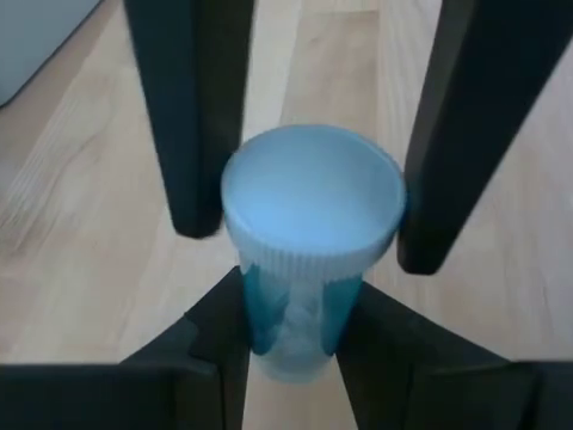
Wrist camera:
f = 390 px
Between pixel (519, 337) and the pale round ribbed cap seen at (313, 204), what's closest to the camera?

pale round ribbed cap seen at (313, 204)

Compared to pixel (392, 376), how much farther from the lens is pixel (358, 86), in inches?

5.6

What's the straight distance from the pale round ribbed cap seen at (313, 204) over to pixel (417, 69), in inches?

7.3

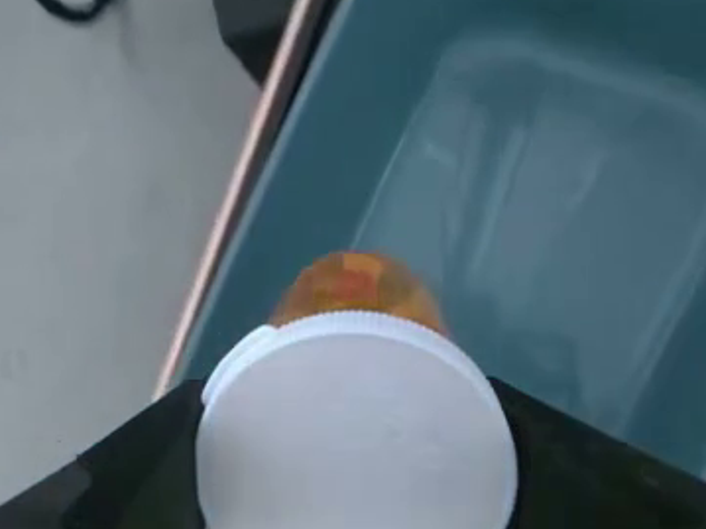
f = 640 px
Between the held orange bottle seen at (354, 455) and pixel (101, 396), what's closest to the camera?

held orange bottle seen at (354, 455)

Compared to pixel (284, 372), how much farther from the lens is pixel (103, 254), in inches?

41.6

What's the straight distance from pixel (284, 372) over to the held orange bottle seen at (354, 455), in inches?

0.6

